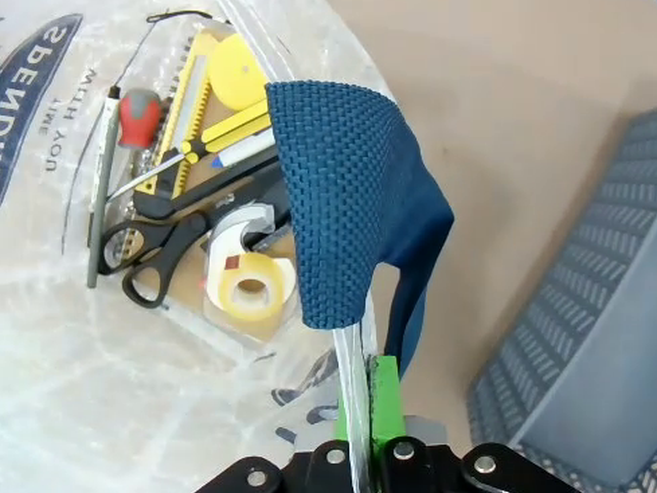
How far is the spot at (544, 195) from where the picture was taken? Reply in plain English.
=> Measured from the camera, the spot at (544, 195) is 32.3 cm away.
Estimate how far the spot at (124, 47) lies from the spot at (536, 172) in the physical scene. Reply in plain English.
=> Between the spot at (536, 172) and the spot at (124, 47), the distance is 29.6 cm.
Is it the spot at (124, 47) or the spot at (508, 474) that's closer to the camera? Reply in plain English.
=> Of the spot at (124, 47) and the spot at (508, 474), the shallower in depth is the spot at (508, 474).
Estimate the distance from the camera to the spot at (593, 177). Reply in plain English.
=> In this image, the depth of the spot at (593, 177) is roughly 31.7 cm.
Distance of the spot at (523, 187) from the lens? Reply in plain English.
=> The spot at (523, 187) is at a depth of 32.4 cm.
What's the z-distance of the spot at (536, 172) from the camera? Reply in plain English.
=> The camera is separated from the spot at (536, 172) by 32.2 cm.
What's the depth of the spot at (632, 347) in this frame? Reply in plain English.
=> The spot at (632, 347) sits 33.2 cm from the camera.
